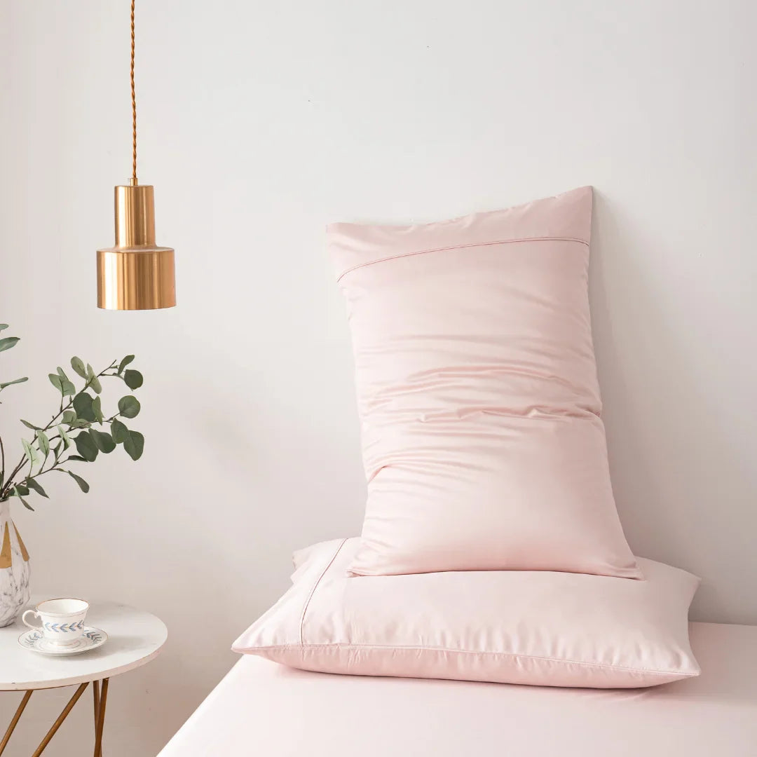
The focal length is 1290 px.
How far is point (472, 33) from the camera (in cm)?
245.6
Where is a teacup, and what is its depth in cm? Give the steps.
Position in the image: (59, 619)
Edges: (22, 620), (85, 616)
Size in pixels = √((85 − 22)² + (620 − 616)²) = 63 px
True size ≈ 11.3 cm
Depth = focal length × true size ÷ size in pixels = 1290 × 11.3 ÷ 63 = 231.4 cm
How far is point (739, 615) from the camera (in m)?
2.50
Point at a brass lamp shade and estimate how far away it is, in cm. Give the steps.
Position in the image: (134, 258)
Edges: (134, 183), (136, 310)
Size in pixels = √((136 − 134)² + (310 − 183)²) = 127 px
True size ≈ 19.2 cm
Depth = focal length × true size ÷ size in pixels = 1290 × 19.2 ÷ 127 = 195.0 cm
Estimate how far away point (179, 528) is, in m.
2.66
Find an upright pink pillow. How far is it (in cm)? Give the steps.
Position in the image: (479, 393)
Edges: (455, 220), (503, 568)
Size in pixels = √((503 − 455)² + (568 − 220)²) = 351 px
True size ≈ 63.1 cm
Depth = focal length × true size ÷ size in pixels = 1290 × 63.1 ÷ 351 = 231.9 cm
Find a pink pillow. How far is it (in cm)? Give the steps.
Position in the image: (479, 626)
Edges: (259, 618), (687, 630)
Size in pixels = √((687 − 259)² + (630 − 618)²) = 428 px
True size ≈ 68.0 cm
Depth = focal length × true size ÷ size in pixels = 1290 × 68.0 ÷ 428 = 205.0 cm
